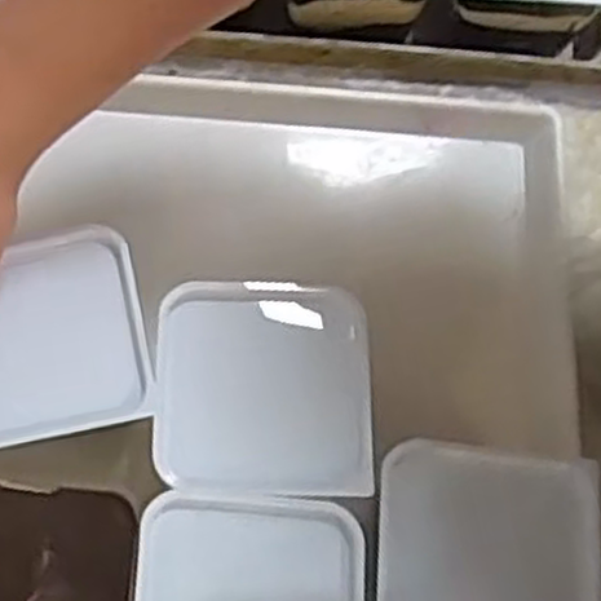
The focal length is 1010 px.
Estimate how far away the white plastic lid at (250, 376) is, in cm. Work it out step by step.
Endpoints: (156, 389), (370, 389)
Physical size ~ 9.5 cm
Size in pixels = 370 - 156 = 214 px
Depth = focal length * physical size / size in pixels = 1010 * 9.5 / 214 = 44.8 cm
